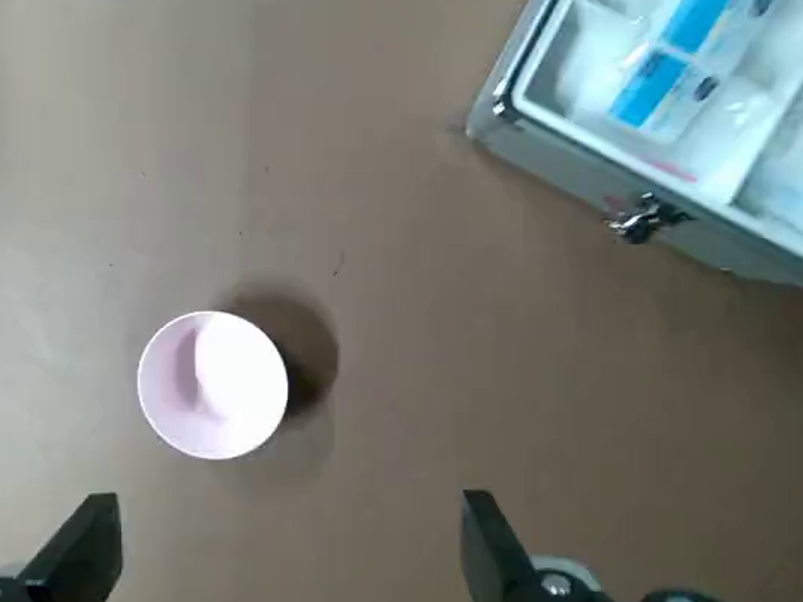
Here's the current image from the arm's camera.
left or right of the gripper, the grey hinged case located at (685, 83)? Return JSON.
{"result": "right"}
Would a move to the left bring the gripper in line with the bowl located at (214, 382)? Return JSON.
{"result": true}
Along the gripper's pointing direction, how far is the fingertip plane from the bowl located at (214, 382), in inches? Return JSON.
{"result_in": 13.2}
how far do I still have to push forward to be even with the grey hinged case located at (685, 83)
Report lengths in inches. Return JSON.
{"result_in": 8.2}
